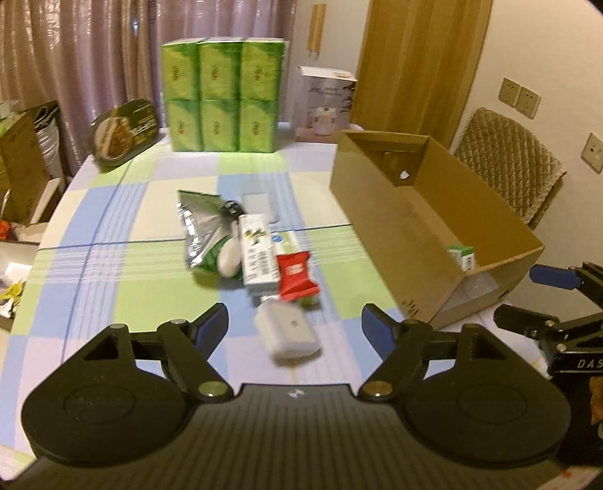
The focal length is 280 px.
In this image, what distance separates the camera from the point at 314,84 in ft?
1.935

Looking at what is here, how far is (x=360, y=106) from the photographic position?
31.68 inches

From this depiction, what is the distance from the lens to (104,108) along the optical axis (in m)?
1.175

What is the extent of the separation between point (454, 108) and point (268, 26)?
1.009 m

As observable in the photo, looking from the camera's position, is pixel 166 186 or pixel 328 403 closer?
pixel 328 403

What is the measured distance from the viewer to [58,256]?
13.67 inches

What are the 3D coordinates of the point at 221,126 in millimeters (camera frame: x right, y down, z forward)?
(-169, -258, 577)

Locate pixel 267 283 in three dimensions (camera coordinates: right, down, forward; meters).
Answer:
(-0.034, 0.046, 0.320)

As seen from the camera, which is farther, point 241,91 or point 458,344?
point 241,91

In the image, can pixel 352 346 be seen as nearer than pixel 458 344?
No

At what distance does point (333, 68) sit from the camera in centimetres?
85.6

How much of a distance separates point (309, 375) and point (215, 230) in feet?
0.732

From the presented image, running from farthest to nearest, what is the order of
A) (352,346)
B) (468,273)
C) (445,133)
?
(445,133) → (352,346) → (468,273)

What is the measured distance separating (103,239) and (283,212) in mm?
317

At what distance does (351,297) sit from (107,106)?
1611 millimetres

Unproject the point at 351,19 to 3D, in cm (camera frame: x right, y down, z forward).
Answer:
(17.2, -70.4, 67.3)

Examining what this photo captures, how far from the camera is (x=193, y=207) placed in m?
0.411

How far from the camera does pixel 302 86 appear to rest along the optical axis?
23.33 inches

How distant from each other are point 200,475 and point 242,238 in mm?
339

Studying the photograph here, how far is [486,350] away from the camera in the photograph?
0.073m

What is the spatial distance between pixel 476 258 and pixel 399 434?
0.505 meters

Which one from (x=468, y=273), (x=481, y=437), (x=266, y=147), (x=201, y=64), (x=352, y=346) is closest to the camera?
(x=481, y=437)

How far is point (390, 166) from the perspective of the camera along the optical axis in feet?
1.794
